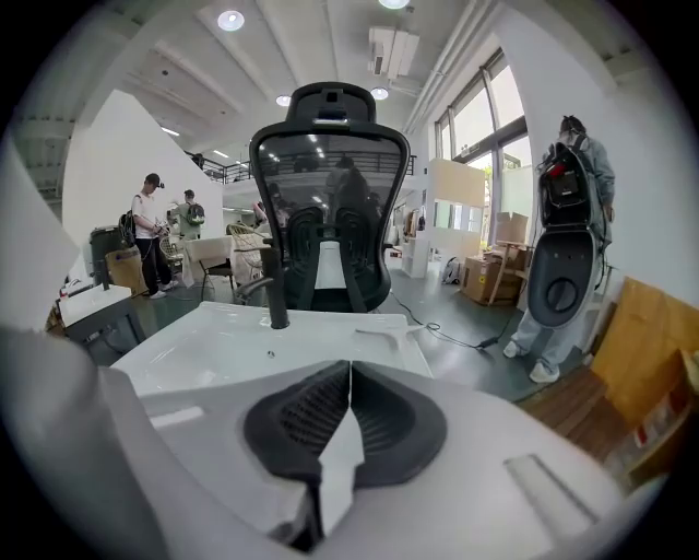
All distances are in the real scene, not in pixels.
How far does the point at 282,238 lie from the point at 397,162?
0.480 metres

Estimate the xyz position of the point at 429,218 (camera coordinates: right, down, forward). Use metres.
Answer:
(1.287, -0.972, 2.464)

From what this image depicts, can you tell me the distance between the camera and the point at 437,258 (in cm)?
314.5

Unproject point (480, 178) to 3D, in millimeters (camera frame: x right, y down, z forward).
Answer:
(2129, -1632, 2067)

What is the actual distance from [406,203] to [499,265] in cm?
482.0

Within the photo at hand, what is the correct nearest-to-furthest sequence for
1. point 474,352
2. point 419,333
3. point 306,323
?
point 306,323 < point 474,352 < point 419,333

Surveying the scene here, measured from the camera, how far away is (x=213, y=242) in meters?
1.165

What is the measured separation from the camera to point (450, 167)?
207.3cm

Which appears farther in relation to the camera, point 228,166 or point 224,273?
point 228,166

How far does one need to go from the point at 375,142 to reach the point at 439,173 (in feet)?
7.953

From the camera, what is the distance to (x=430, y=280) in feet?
8.195

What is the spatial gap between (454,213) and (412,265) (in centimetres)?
132.0

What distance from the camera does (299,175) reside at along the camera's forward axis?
0.467 meters

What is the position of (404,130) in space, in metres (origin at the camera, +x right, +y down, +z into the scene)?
(1.842, -5.049, 4.409)

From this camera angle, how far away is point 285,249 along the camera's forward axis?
1.941 ft

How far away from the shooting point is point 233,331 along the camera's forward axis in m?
0.330

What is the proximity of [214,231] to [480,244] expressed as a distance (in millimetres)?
5953

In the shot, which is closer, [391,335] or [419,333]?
[391,335]

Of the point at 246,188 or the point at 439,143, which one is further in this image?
the point at 246,188

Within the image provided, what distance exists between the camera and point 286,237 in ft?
1.873

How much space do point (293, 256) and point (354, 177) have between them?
1.169ft

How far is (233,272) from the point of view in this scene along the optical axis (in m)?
1.203

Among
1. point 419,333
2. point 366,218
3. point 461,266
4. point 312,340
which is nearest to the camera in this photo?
point 312,340
